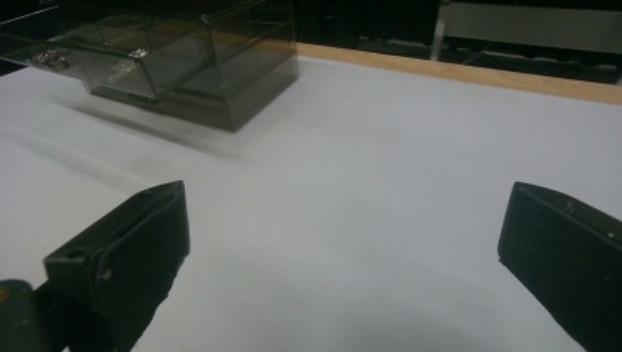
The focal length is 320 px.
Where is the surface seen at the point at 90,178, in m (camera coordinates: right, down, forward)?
(-0.193, 0.001, 0.278)

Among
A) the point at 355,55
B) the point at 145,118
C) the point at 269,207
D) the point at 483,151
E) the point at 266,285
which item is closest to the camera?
the point at 266,285

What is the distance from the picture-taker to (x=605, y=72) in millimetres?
1561

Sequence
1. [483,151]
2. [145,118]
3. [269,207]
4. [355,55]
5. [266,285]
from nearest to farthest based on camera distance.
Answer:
[266,285] → [269,207] → [483,151] → [145,118] → [355,55]

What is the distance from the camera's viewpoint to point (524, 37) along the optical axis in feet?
4.52

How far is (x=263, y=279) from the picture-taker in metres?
0.20

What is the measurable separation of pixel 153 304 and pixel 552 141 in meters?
0.33

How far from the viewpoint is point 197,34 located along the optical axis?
0.25 metres

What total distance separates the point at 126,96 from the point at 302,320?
1.067 feet

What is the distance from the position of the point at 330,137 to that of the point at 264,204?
9.9cm

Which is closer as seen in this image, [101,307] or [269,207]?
[101,307]

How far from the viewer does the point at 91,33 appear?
337 mm

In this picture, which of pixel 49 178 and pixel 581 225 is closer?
pixel 581 225

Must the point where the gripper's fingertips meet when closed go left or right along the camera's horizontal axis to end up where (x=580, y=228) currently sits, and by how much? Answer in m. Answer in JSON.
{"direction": "right", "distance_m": 0.048}

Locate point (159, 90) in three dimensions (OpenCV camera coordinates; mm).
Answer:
(-108, -62, 228)

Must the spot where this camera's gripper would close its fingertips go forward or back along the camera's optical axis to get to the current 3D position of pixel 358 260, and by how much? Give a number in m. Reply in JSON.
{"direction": "forward", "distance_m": 0.089}

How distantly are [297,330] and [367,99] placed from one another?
0.26m

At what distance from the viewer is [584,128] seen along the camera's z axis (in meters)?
0.29

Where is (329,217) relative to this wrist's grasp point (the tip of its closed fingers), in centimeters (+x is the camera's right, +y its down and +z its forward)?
(0.5, 2.1, 11.6)

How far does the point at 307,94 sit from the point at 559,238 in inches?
12.58

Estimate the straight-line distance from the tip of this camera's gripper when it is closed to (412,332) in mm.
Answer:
103

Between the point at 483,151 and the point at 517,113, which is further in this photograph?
the point at 517,113

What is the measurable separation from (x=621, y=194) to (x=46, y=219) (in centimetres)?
43.1

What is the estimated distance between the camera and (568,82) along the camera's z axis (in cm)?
38.6

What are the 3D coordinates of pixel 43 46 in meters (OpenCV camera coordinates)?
(-0.217, -0.107, 0.258)

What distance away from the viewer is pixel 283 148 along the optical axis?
29.3 centimetres

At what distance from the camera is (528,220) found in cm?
7.8
